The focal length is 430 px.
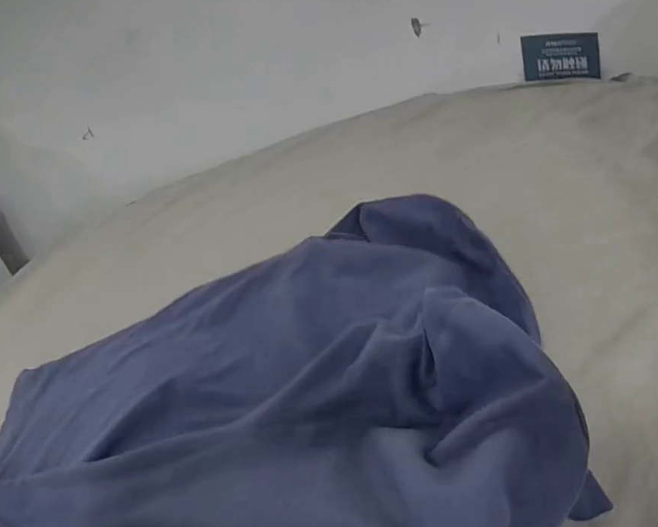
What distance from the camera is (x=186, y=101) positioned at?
113.2 centimetres

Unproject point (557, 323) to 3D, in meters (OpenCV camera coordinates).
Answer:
(0.139, 0.033, 0.236)

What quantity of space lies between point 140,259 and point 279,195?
0.245 metres

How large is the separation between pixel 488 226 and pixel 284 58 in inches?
33.90

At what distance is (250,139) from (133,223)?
37.6cm

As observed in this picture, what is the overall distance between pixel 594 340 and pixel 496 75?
0.885 metres

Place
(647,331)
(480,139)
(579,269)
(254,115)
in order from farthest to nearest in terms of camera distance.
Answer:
(254,115), (480,139), (579,269), (647,331)

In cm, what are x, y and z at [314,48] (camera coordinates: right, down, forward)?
(-7.1, -51.6, 99.4)

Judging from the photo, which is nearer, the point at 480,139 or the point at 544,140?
the point at 544,140

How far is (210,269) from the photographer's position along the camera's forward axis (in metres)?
0.501

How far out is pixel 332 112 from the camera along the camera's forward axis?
1065 millimetres

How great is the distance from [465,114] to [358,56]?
0.403 meters

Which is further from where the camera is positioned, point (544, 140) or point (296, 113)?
point (296, 113)

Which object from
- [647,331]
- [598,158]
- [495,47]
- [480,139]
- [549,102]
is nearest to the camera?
[647,331]

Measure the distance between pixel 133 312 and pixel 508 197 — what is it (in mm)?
436

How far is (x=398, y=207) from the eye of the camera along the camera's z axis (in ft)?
1.078

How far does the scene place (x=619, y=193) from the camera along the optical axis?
1.073 ft

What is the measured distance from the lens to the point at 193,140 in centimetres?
118.6

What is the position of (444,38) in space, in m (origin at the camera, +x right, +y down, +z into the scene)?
(0.214, -0.531, 0.909)

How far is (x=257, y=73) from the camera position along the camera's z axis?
3.464ft

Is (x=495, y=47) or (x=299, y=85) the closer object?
(x=495, y=47)

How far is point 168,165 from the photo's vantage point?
1.245 meters

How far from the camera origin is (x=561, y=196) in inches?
13.99
